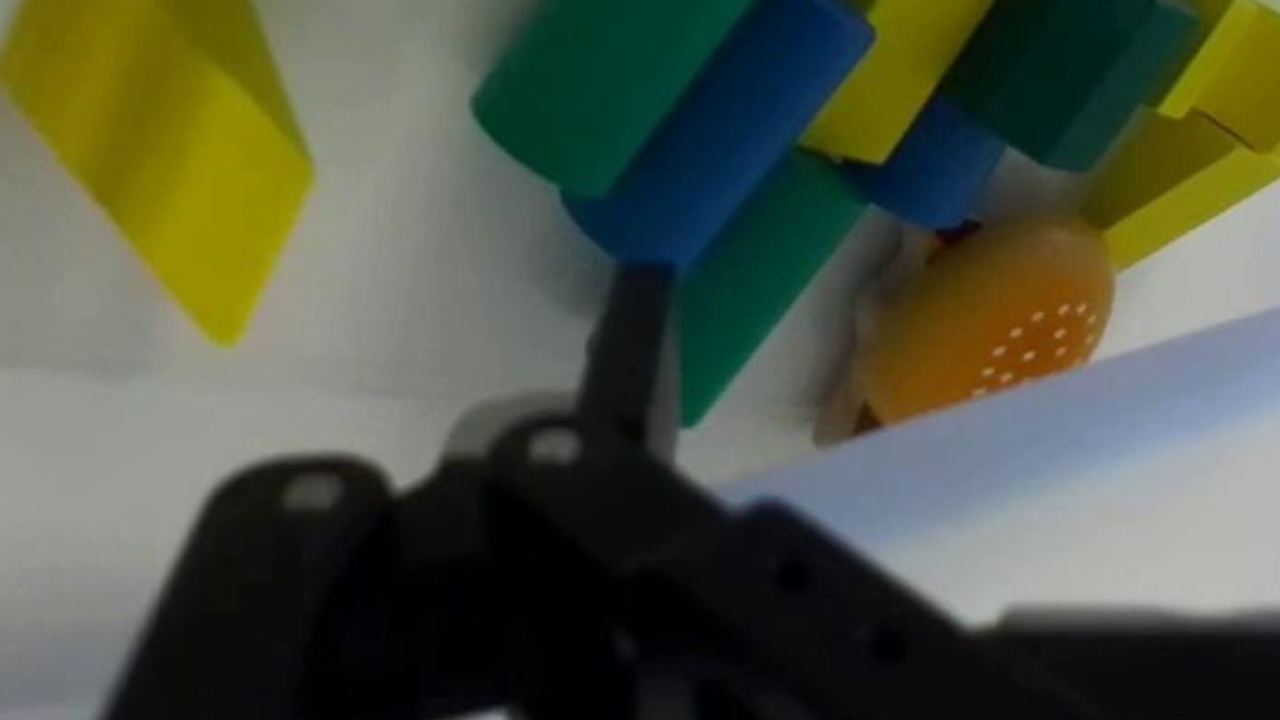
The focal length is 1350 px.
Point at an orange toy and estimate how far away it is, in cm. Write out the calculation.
Location: (999, 315)
Edge pixels: (855, 352), (1112, 271)
Size in the image = √((1112 - 855)² + (352 - 271)²) = 269 px
Physical size ≈ 6.6 cm
Depth = focal length × physical size / size in the image = 1350 × 6.6 / 269 = 33.1 cm
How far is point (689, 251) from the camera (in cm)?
24.5
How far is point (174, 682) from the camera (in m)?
0.088
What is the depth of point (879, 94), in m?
0.269
